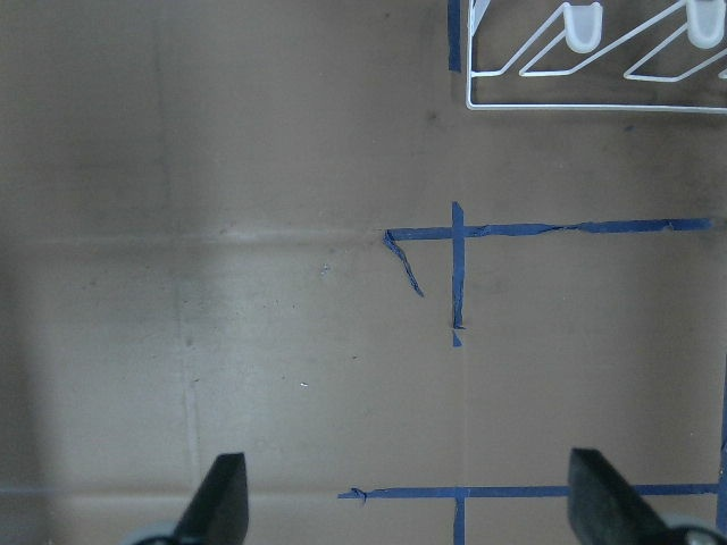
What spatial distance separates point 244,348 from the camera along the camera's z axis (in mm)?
479

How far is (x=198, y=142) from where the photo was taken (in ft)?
1.500

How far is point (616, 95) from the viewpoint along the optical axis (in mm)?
437

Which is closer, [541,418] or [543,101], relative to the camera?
[543,101]

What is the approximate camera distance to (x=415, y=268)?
0.463 metres

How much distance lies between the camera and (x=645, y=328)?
0.461 meters

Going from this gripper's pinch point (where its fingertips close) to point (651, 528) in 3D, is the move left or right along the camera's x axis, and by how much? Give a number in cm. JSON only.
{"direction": "right", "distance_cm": 4.8}

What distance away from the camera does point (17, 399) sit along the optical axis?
495 mm

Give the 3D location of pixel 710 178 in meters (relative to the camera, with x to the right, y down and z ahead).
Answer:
(0.290, -0.079, 0.443)

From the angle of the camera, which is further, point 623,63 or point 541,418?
point 541,418

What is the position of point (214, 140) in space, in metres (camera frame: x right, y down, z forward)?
(-0.131, -0.114, 0.456)

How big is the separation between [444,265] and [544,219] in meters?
0.093

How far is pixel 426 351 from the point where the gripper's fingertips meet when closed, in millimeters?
315

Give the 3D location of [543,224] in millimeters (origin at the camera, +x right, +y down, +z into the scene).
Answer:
(152, -41, 453)

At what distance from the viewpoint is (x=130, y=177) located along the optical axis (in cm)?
46.3

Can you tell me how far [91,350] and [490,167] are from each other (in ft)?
1.293

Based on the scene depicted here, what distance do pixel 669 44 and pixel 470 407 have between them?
347 millimetres

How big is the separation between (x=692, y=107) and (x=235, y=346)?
44.0 cm

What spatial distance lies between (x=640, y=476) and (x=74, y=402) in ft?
1.724

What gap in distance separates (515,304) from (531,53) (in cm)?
21.0

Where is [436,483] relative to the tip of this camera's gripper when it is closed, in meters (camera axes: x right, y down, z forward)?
(0.054, 0.137, 0.327)

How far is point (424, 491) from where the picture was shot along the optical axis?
48.9cm

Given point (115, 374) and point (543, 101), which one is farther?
point (115, 374)

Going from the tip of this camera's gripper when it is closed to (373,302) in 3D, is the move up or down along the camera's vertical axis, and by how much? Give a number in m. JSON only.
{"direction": "up", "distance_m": 0.031}

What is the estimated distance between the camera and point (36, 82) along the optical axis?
0.457 metres
